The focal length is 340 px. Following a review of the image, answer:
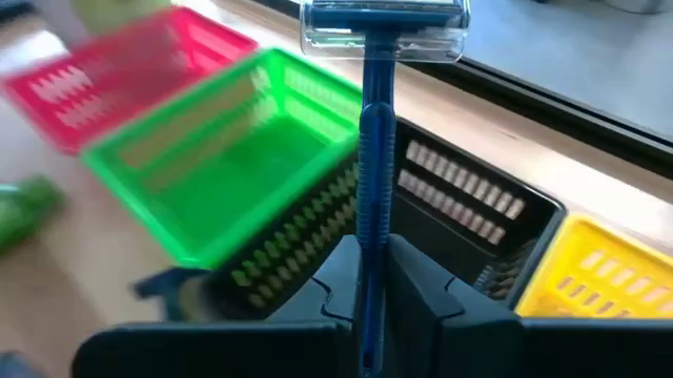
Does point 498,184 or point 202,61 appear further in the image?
point 202,61

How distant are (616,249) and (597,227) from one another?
15 millimetres

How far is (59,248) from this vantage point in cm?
21.8

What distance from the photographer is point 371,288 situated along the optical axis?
0.096m

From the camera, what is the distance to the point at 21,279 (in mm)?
205

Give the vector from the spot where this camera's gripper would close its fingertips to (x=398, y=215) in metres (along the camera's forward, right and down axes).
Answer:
(0.118, 0.026, -0.001)

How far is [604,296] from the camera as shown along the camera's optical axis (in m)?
0.179

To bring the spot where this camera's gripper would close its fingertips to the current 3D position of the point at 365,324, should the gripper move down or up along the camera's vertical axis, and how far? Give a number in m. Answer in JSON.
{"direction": "down", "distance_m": 0.020}

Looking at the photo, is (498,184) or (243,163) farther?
(243,163)

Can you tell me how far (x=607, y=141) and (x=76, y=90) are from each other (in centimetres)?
41.8

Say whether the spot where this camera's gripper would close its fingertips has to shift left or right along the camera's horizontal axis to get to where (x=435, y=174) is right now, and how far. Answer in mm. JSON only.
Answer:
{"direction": "right", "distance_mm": 47}

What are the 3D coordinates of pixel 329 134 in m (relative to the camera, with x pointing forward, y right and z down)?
(0.265, -0.011, -0.043)

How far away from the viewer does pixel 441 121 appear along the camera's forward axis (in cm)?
28.6

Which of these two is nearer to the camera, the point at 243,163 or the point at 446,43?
the point at 446,43

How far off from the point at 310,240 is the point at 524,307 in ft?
0.366

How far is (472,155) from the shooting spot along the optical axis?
0.193 m

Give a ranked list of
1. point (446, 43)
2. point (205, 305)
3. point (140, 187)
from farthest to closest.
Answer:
point (140, 187) > point (205, 305) > point (446, 43)

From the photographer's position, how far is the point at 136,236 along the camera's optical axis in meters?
0.222

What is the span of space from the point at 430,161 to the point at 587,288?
0.108m

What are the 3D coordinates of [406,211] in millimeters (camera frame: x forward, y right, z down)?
(230, 42, 15)

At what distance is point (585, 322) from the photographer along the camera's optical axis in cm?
3.6

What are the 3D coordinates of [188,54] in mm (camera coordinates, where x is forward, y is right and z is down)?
(317, -145, -127)

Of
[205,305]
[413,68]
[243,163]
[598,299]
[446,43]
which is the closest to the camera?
[446,43]

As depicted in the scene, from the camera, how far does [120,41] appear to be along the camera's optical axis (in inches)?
10.90

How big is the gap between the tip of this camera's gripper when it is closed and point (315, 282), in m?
0.040

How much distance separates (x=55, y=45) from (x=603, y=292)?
53.1 cm

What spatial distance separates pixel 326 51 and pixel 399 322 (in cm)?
7.0
